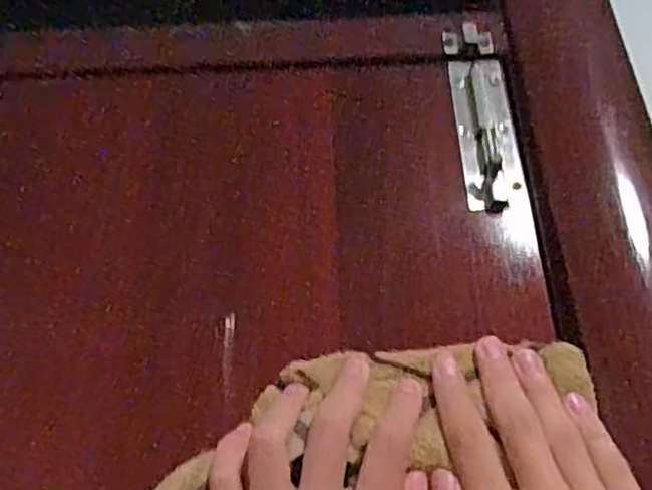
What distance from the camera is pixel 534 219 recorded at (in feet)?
1.382

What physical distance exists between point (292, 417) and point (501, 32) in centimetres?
31.5

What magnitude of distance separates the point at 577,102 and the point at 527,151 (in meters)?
0.046

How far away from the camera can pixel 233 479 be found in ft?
1.058

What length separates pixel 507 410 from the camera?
1.102ft

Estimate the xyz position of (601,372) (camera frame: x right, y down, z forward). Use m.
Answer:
(0.141, 0.065, 0.354)

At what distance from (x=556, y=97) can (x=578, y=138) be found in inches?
1.46

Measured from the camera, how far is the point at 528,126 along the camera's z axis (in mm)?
455

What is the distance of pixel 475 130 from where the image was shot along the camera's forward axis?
1.507 feet

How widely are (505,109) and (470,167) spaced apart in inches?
2.14

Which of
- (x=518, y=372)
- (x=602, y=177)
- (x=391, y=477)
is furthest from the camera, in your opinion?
(x=602, y=177)

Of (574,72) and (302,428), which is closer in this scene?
(302,428)

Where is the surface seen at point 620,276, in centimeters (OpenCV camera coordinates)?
(16.2, 1.7, 38.1)

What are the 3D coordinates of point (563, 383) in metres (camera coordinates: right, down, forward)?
(0.119, 0.069, 0.348)

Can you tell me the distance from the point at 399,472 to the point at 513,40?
0.316 m

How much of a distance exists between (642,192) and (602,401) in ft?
0.430

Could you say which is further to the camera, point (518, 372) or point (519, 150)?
point (519, 150)

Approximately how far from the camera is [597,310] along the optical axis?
37.3 centimetres

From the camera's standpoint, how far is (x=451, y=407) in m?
0.340

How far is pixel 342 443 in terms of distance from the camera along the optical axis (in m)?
0.326

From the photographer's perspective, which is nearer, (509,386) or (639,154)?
(509,386)

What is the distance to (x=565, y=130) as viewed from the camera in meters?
0.441

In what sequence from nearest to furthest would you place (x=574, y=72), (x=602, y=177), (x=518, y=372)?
(x=518, y=372)
(x=602, y=177)
(x=574, y=72)
